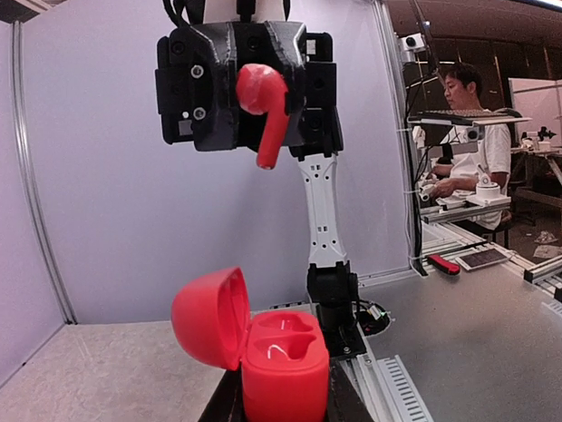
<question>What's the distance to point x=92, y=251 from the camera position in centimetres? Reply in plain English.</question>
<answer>Maybe 78.4 cm.</answer>
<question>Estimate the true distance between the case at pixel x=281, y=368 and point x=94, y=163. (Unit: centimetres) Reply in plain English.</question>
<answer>I'd say 84.7 cm.</answer>
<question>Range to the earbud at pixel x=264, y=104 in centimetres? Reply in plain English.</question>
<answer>9.2 cm, roughly.</answer>
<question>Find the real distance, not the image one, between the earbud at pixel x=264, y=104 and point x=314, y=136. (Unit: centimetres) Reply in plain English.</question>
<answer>roughly 8.6 cm</answer>
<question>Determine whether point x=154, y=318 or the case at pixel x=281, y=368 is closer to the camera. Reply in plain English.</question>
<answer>The case at pixel x=281, y=368 is closer to the camera.</answer>
